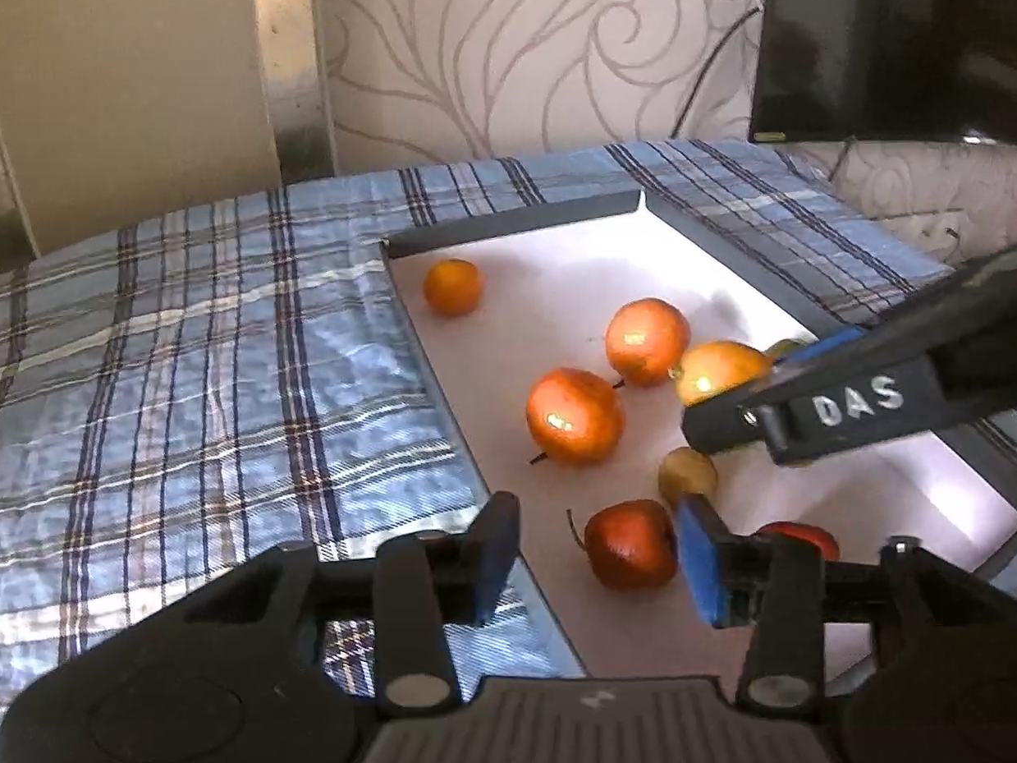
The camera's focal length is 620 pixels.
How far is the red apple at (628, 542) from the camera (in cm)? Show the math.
Actual size: about 3.0 cm
Edge pixels: (623, 502), (635, 592)
Size in the image = sqrt((635 - 623)^2 + (592 - 502)^2) = 91 px
Depth = focal length * actual size / size in the image = 620 * 3.0 / 91 = 20.4 cm
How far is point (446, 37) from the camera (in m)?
0.55
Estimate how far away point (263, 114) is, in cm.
46.7
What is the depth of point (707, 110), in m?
0.71
